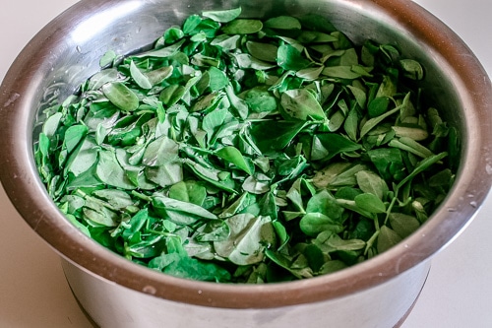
Q1. What's the distance to the pile of leaves at x=248, y=150 from the camera position in metres? Leave out the unit.
A1. 0.523

Q2. From where this photo was taken, how far away is the surface at x=470, y=91 in metres? Leave out the unit.
A2. 0.486

Q3. At what distance from the camera does the green leaf at x=246, y=239 appear in metres? Leave out the unit.
A3. 0.485

Q4. what depth is the surface at x=337, y=87 at
Report lengths in metres. Leave out the unit.
A4. 0.551

